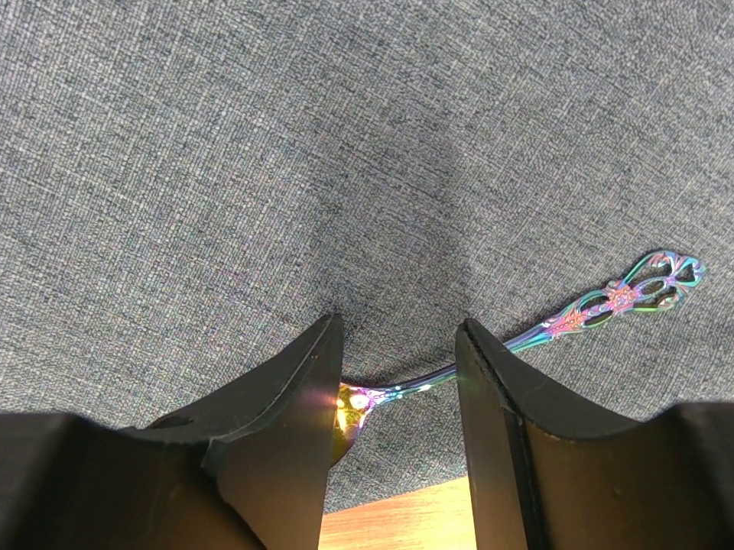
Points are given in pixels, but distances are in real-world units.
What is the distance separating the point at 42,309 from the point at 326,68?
0.106m

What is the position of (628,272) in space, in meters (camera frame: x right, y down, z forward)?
(0.081, -0.001, 0.147)

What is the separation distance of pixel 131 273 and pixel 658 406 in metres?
0.176

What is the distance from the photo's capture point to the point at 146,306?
0.484 ft

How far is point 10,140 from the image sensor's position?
0.434 feet

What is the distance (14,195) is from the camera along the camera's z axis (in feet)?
0.449

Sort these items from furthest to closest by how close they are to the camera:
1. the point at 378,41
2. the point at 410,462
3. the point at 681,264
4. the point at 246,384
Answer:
the point at 410,462 > the point at 681,264 > the point at 378,41 > the point at 246,384

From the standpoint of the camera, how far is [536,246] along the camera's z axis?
0.144 meters

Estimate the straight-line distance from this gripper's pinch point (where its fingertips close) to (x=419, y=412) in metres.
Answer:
0.031

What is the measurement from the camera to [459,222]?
0.464 feet

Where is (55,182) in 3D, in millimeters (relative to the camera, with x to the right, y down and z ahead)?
(-83, -25, 136)

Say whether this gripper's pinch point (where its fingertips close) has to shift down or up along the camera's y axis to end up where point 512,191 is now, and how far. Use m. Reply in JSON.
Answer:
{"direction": "up", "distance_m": 0.041}

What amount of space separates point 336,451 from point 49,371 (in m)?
0.091

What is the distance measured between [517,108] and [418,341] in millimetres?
74

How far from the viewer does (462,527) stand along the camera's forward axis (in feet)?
0.590

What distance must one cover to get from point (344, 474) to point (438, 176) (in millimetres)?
104

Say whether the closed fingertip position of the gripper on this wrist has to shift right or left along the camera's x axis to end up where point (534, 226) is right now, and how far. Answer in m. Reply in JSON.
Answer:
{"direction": "right", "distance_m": 0.039}

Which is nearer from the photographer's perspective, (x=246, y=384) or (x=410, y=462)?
(x=246, y=384)

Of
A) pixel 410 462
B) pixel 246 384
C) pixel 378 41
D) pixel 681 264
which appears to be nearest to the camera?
pixel 246 384

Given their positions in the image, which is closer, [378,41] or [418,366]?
[378,41]

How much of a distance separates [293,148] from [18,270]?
85 millimetres

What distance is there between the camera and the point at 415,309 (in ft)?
0.492

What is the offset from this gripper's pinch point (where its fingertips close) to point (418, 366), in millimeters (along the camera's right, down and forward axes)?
(7, 12, 7)

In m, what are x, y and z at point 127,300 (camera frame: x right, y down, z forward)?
(-0.069, 0.007, 0.147)

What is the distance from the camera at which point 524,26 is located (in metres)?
0.125

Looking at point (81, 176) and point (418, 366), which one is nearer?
point (81, 176)

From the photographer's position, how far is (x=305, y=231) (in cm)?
14.2
